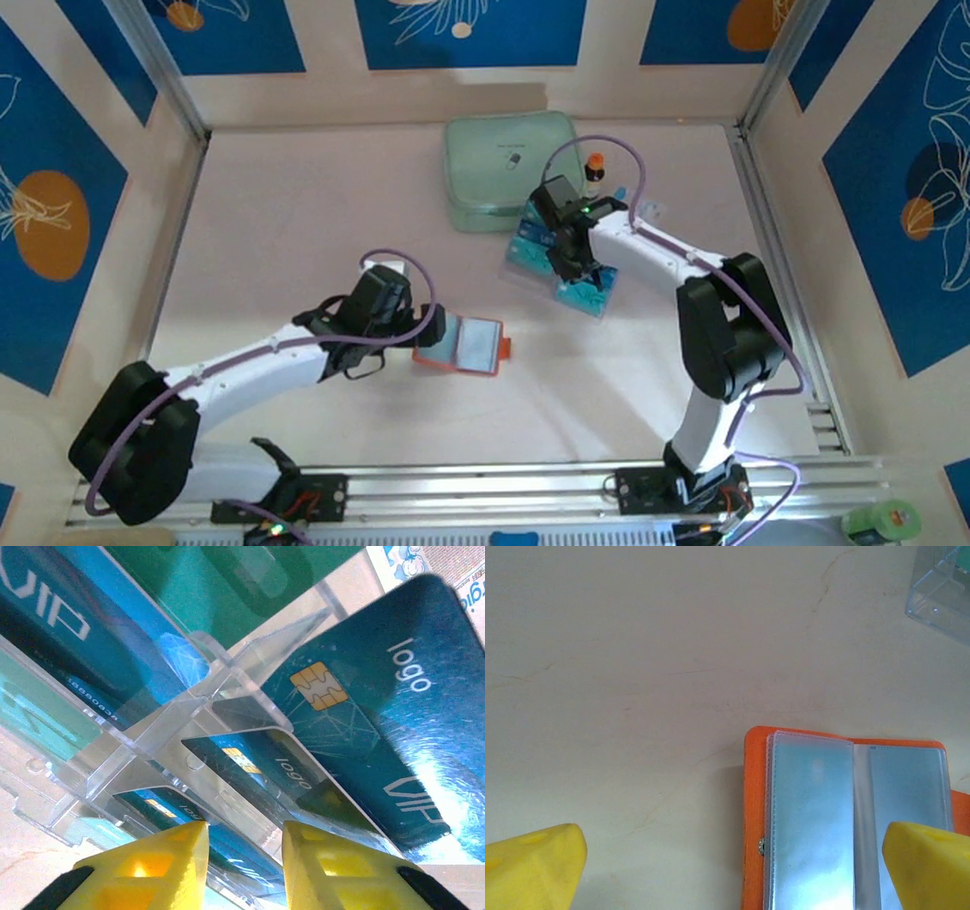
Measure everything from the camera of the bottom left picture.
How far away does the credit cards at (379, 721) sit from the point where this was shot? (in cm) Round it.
approx. 7 centimetres

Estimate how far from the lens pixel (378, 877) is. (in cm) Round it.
approx. 6 centimetres

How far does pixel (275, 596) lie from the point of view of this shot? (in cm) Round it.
approx. 6 centimetres

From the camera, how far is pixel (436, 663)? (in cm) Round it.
approx. 6 centimetres

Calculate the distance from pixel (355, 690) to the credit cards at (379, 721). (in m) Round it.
approx. 0.01 metres

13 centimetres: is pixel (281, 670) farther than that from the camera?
no

